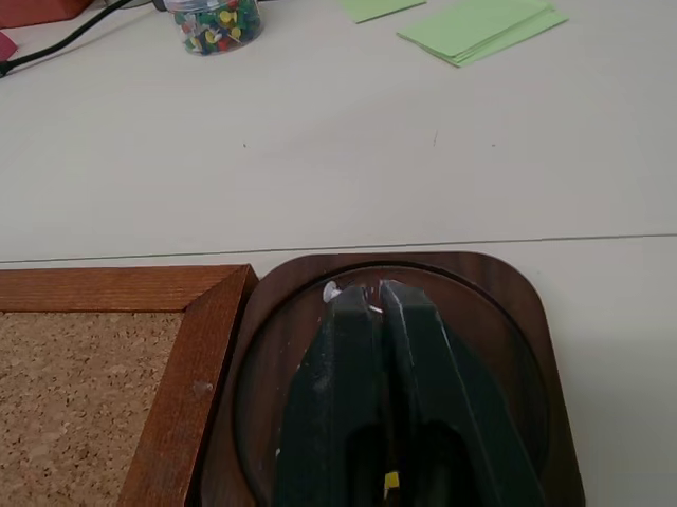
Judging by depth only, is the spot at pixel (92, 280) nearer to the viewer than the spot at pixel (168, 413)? no
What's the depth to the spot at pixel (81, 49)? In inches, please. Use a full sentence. From the viewpoint of this photo, the spot at pixel (81, 49) is 13.7 inches away.
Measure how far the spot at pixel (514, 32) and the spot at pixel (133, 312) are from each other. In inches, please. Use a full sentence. A string stretched from the spot at pixel (514, 32) to the spot at pixel (133, 312) would measure 10.2 inches.
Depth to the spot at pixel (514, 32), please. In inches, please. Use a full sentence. In this image, the depth of the spot at pixel (514, 32) is roughly 9.8 inches.
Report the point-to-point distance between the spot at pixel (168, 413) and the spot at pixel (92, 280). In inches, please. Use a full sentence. The straight-line distance between the spot at pixel (168, 413) and the spot at pixel (92, 280) is 2.6 inches.
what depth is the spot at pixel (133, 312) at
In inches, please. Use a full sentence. The distance between the lens and the spot at pixel (133, 312) is 5.6 inches.
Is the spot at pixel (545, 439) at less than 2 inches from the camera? no
